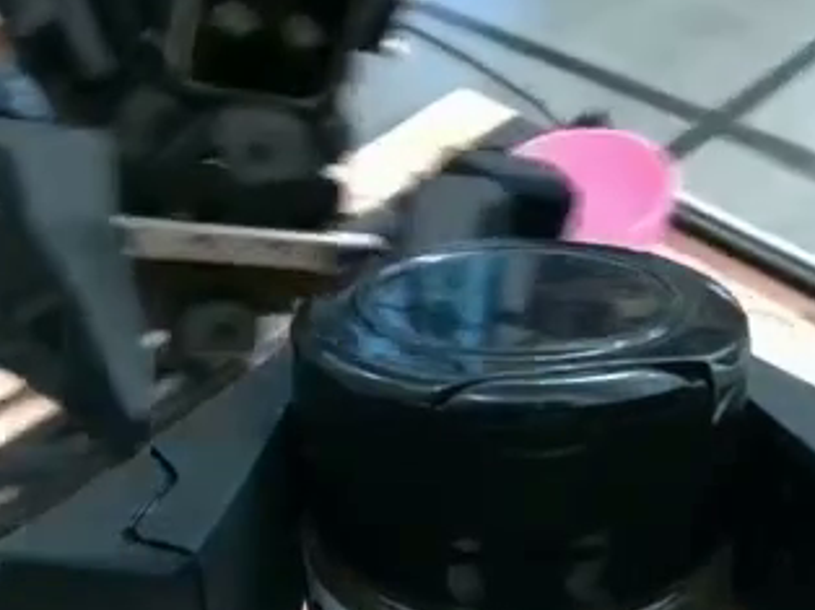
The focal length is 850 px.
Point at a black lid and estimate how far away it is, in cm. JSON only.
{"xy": [520, 390], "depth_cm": 7.4}
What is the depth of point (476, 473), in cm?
7.5
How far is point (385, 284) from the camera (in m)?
0.098
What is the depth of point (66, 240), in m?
0.165
